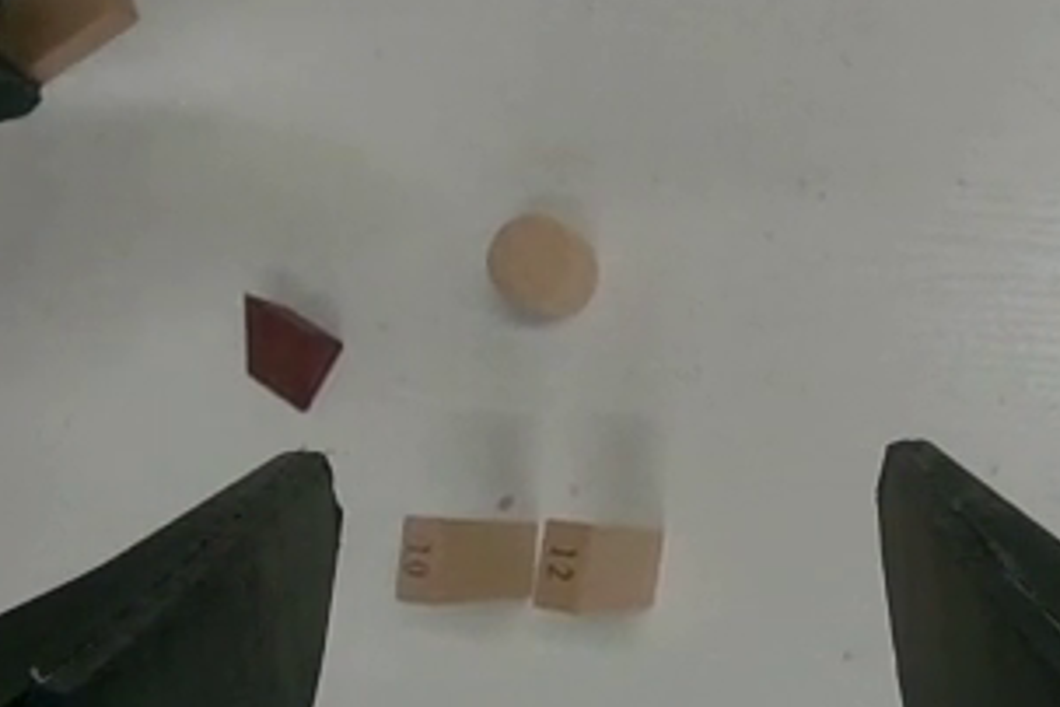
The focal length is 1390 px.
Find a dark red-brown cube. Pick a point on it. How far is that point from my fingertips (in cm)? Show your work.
Where the fingertips would meet: pixel (605, 476), depth: about 14.9 cm
Dark red-brown cube: pixel (292, 355), depth: about 48.0 cm
Ahead = object depth - fingertip depth = 48.0 - 14.9 = 33.1 cm
Right of the fingertips: about -12.0 cm
Down from the fingertips: about 0.1 cm
Straight-line distance = sqrt(ahead^2 + right^2 + down^2) = sqrt(33.1^2 + (-12.0)^2 + 0.1^2) = 35.2 cm
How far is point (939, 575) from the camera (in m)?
0.118
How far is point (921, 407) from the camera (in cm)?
43.8
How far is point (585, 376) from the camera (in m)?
0.469
